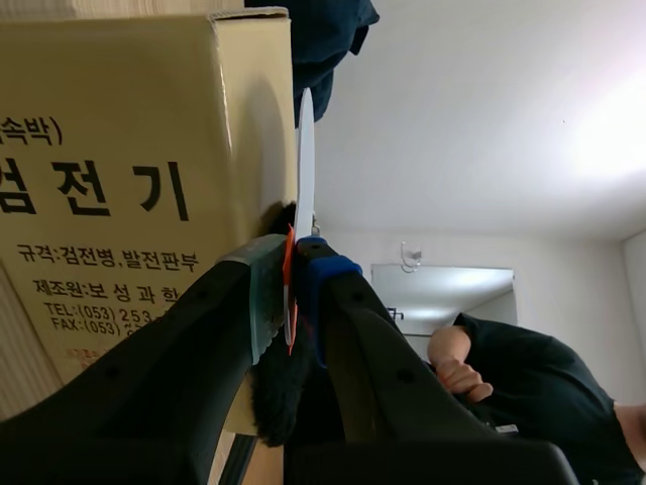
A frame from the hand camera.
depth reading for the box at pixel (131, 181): 5 inches
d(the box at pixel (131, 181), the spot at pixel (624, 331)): 106 inches
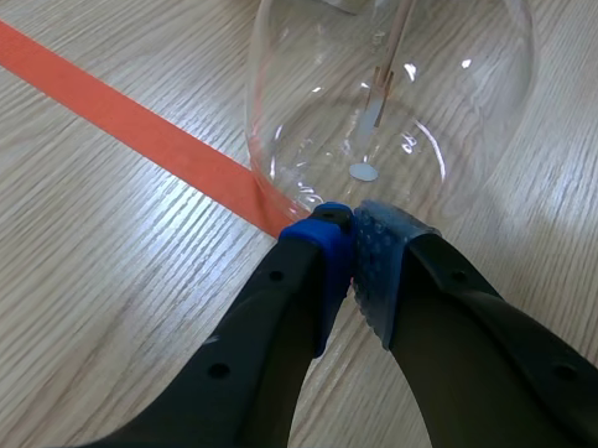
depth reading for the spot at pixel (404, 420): 6 inches
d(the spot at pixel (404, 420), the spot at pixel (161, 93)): 7 inches
